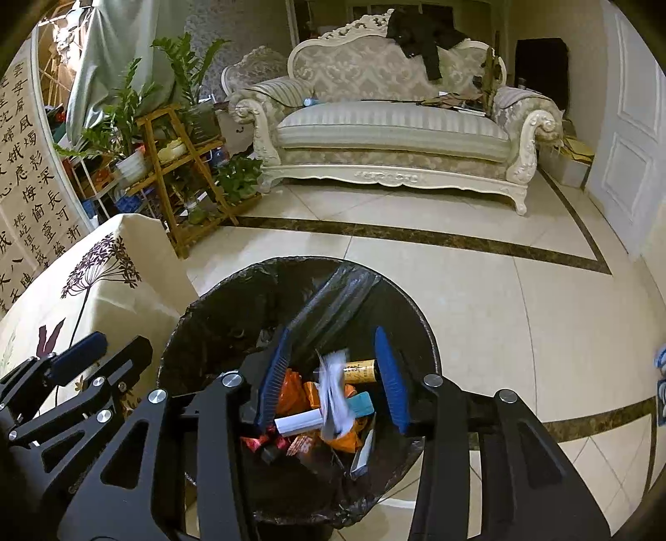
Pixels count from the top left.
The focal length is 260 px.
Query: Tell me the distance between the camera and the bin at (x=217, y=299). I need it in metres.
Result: 0.28m
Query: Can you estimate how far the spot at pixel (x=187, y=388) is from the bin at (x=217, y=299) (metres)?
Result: 0.11m
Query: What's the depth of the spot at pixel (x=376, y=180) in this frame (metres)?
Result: 1.34m
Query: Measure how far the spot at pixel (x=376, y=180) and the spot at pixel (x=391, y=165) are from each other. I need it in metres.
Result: 0.13m
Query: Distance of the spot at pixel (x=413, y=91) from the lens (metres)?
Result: 1.36m
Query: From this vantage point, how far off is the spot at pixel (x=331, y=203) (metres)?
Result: 1.38m
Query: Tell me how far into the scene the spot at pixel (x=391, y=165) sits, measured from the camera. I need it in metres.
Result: 1.25m
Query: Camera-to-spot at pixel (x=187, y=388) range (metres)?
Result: 0.22m
